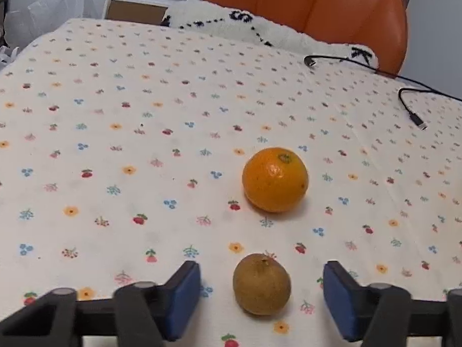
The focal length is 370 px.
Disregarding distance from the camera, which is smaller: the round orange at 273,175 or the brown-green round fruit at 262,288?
the brown-green round fruit
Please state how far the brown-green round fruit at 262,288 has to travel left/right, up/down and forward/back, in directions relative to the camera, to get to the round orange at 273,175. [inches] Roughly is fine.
right by 0 inches / up by 2 inches / forward by 2 inches
